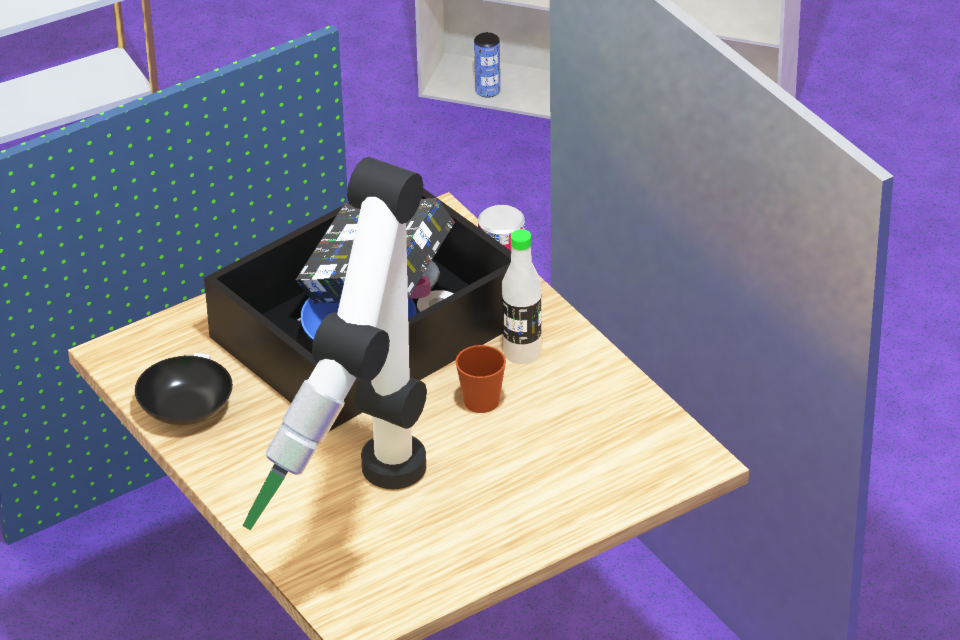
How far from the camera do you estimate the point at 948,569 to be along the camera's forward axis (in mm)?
5680

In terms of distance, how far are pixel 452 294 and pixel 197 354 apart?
0.414m

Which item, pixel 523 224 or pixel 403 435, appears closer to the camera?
pixel 403 435

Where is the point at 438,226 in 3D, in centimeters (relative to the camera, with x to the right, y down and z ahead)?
(-6.4, -14.4, 501.0)

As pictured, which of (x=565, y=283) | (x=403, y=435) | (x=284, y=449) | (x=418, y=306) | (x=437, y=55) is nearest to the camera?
(x=284, y=449)

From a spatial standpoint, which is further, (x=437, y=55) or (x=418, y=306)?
(x=437, y=55)

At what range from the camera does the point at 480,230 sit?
5110mm

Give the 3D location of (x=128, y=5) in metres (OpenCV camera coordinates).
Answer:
(-0.765, -0.684, 7.066)

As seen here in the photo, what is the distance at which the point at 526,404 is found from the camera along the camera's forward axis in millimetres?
4971

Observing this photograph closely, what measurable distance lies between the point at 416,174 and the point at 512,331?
55.5cm

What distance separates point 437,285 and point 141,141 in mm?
604

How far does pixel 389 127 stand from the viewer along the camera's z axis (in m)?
6.707

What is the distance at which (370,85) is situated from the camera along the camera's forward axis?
6822 millimetres

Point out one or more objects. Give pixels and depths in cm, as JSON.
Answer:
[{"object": "cup", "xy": [481, 377], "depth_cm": 489.8}]

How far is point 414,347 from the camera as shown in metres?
4.969

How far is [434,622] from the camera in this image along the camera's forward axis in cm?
462.4

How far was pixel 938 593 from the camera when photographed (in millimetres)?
5635

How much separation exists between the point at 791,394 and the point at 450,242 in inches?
23.35
